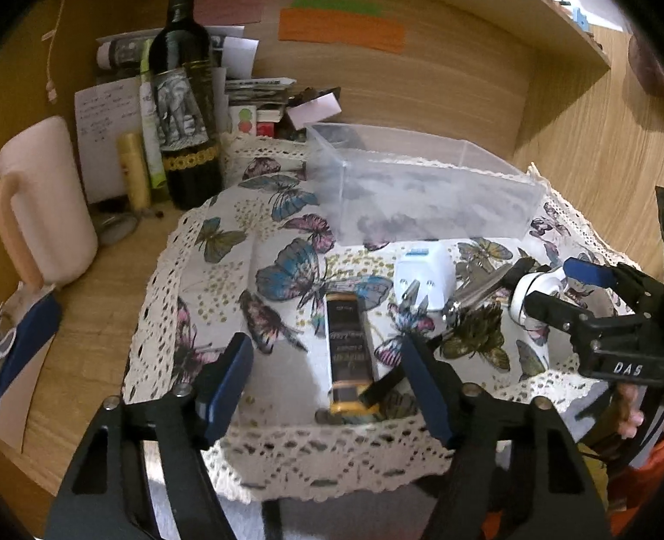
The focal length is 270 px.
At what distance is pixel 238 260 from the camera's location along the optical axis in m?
0.187

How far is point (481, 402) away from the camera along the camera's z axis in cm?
6.3

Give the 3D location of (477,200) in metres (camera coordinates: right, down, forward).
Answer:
(0.139, -0.066, 0.220)

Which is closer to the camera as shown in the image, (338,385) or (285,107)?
(338,385)

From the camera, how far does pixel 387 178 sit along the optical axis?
0.185 metres

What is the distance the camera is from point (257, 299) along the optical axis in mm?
162

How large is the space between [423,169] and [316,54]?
1.016 feet

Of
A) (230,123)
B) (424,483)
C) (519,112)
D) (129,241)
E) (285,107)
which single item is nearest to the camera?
(424,483)

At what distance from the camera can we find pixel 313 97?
316 mm

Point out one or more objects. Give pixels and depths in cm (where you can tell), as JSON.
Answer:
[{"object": "butterfly cloth", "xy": [224, 266], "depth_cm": 18.0}, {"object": "dark rectangular bar", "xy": [349, 357], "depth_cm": 13.3}, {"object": "counter", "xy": [99, 301]}]

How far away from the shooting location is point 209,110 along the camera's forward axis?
0.215m

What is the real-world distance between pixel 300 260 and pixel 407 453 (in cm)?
14.8

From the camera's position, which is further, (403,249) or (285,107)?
(285,107)

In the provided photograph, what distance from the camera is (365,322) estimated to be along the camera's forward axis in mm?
163

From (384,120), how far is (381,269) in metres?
0.342

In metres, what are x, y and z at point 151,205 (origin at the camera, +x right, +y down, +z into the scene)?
(-0.222, -0.080, 0.267)

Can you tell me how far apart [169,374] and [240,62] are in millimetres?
323

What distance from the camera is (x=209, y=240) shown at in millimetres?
211
